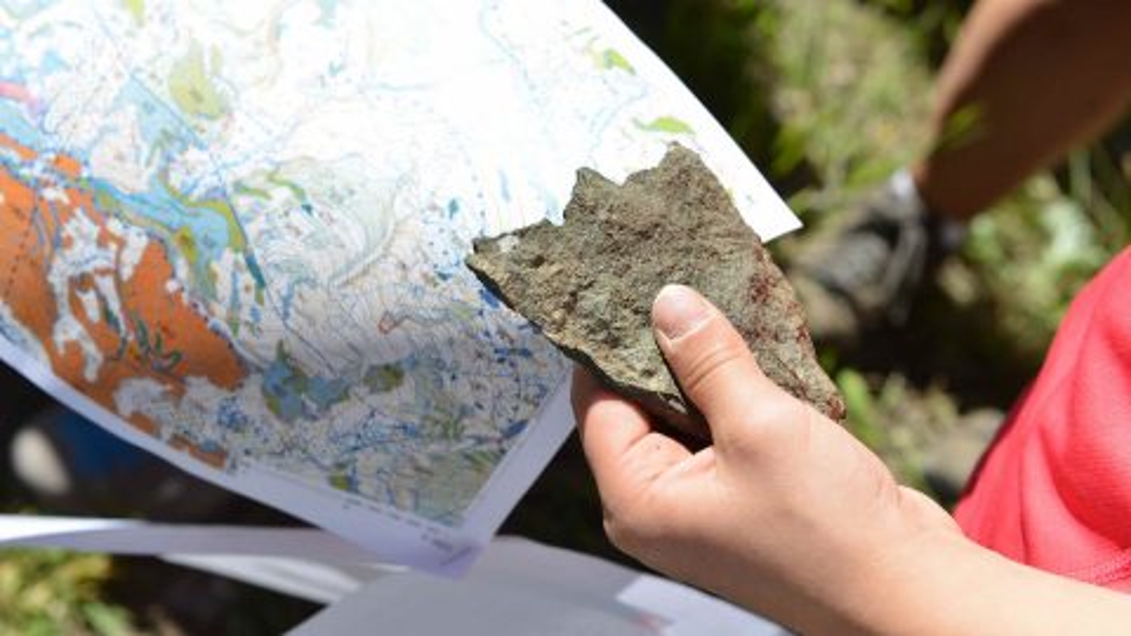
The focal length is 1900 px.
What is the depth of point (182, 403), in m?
1.062
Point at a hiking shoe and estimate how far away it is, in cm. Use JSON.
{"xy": [872, 262], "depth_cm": 159.9}
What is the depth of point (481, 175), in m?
0.981
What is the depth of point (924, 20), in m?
1.768
